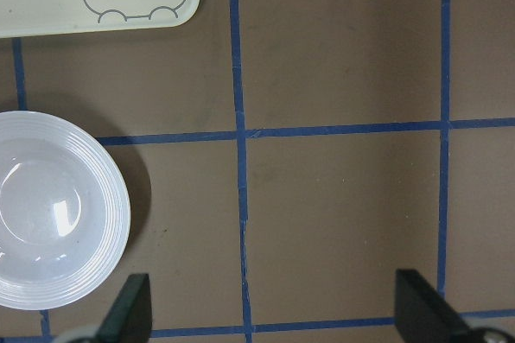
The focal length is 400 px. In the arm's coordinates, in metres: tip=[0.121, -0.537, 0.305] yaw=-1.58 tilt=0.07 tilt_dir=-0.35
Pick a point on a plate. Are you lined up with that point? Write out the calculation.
Plate: pixel (47, 215)
Spot straight below the gripper: (245, 172)
Error right in the image ≈ -0.234 m
Error up in the image ≈ -0.043 m
Image right, in the arm's axes = (cos(yaw), sin(yaw)) = (cos(-1.58), sin(-1.58)) = (-0.009, -1.000)
Image up, in the arm's axes = (-sin(yaw), cos(yaw)) = (1.000, -0.009)
Move = error right * image right + error up * image up = -0.234 * (-0.009, -1.000) + (-0.043) * (1.000, -0.009) = (-0.041, 0.234) m
Goal = tip + move = (0.121, -0.537) + (-0.041, 0.234) = (0.080, -0.303) m
Distance to move = sqrt((-0.041)^2 + 0.234^2) = 0.238 m
Lined up (within 0.02 m)? 0.238 >= 0.02, so no
